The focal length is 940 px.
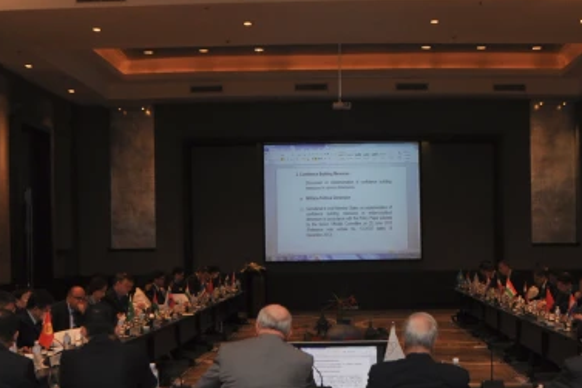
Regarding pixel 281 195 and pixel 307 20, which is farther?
pixel 281 195

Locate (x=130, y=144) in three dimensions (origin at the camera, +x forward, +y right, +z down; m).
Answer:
(17.42, -2.90, -0.89)

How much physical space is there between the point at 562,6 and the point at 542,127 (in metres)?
7.11

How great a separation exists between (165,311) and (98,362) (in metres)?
5.60

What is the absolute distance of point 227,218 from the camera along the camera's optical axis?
17.7m

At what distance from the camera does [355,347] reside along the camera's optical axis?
4.84 metres

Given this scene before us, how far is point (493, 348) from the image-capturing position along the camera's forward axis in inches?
448

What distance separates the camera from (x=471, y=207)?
17.4 meters

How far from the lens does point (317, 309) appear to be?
1711 cm

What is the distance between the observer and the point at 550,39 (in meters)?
11.9

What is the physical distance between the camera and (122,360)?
432cm

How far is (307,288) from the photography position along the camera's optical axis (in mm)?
17121

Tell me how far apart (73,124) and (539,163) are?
849 cm

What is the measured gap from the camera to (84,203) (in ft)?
57.6

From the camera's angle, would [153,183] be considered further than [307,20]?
Yes

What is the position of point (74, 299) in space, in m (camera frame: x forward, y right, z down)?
(8.15, -1.84, 0.90)

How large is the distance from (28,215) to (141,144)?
9.53 ft

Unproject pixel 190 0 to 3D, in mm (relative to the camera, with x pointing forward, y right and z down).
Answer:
(9898, -1023, -1983)

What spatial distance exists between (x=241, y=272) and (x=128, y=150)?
319cm

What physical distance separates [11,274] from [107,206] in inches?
135

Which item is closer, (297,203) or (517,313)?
(517,313)
